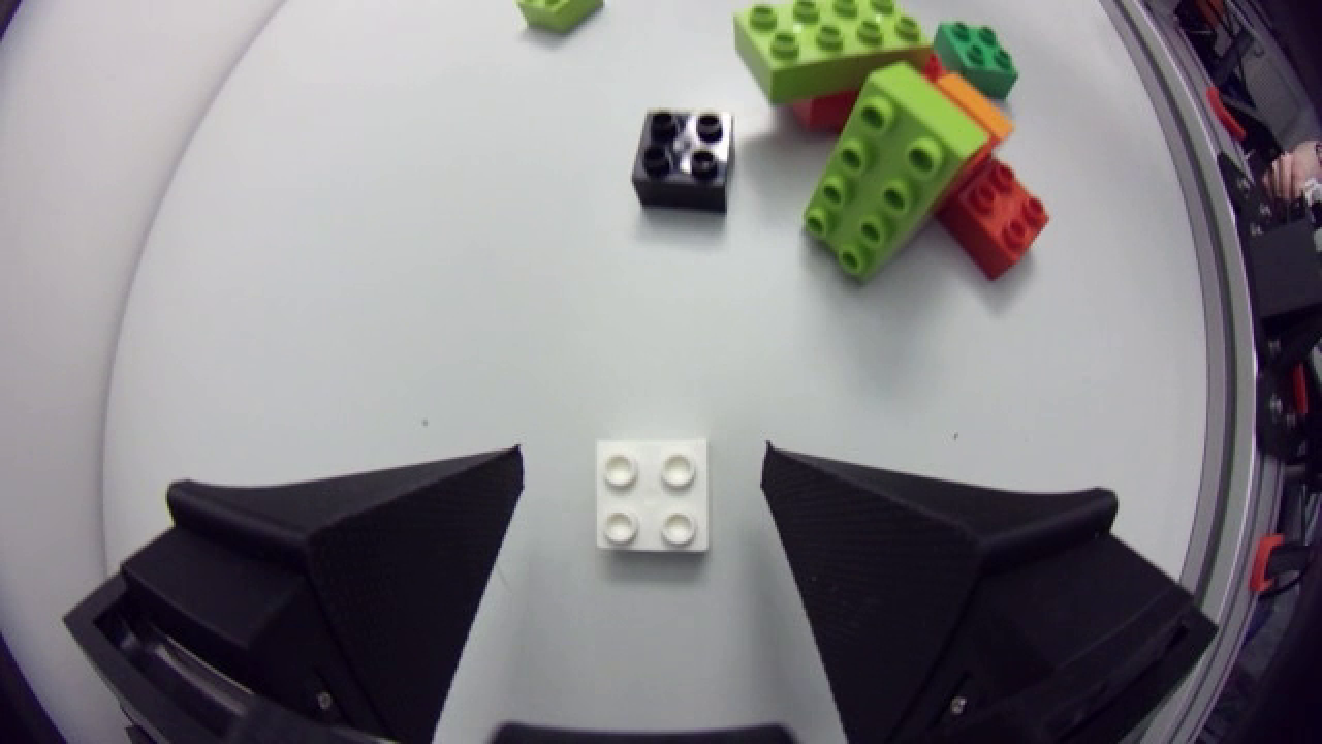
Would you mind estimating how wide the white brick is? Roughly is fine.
Roughly 31 millimetres
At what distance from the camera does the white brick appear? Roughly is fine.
Roughly 122 millimetres
